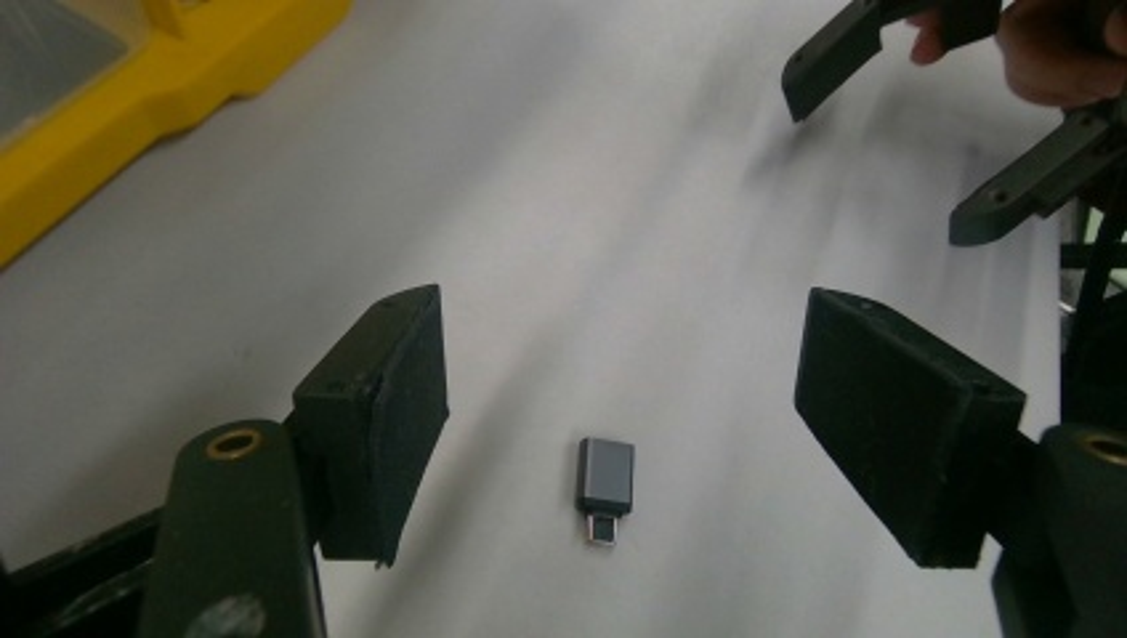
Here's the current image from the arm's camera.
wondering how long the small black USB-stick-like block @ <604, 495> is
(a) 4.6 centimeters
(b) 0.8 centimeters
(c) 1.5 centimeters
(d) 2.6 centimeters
(d) 2.6 centimeters
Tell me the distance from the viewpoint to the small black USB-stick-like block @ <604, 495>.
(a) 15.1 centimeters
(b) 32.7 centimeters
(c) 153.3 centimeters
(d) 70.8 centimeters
(a) 15.1 centimeters
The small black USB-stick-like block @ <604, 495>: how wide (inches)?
0.6 inches
